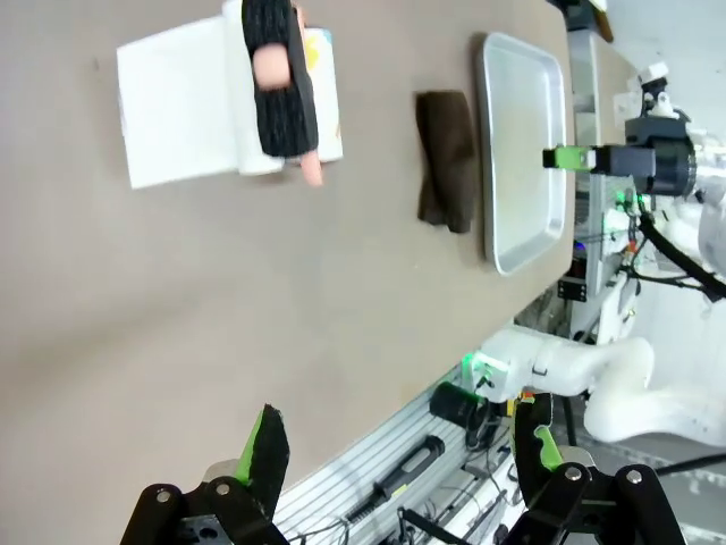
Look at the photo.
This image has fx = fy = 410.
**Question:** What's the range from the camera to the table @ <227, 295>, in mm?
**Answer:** 322 mm

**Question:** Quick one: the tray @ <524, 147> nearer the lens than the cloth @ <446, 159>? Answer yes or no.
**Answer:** no

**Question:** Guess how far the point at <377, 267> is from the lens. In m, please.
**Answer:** 0.435 m

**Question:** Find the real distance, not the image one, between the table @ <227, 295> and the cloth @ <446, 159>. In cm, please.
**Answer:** 28.1 cm

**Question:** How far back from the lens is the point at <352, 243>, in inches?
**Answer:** 15.9 in

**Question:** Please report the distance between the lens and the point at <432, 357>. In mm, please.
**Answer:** 545 mm

